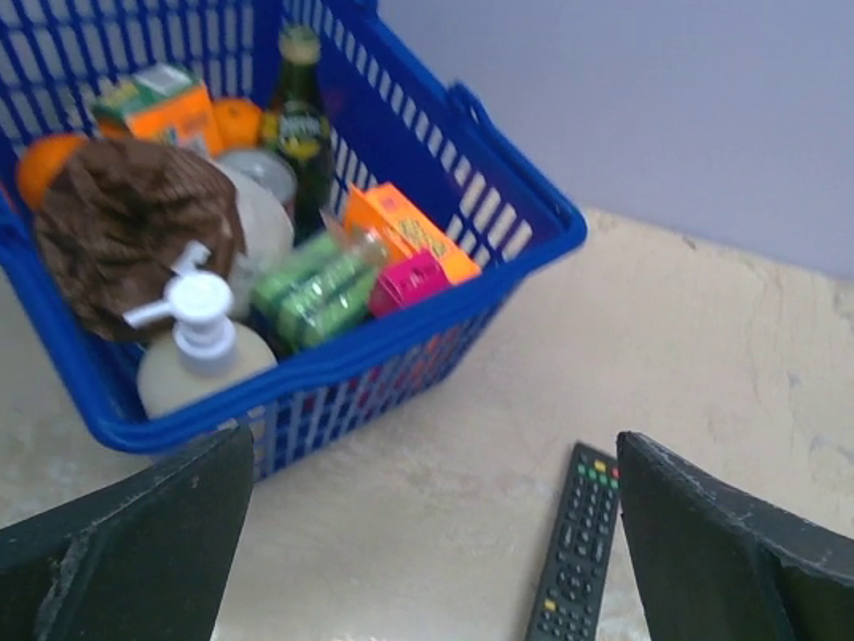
1. How far must I push the gripper forward so the fingertips line up with the black remote?
Looks like 7.9 centimetres.
2. How much left-right adjustment before the fingers are lined up with the black remote?
8.1 centimetres to the right, more or less.
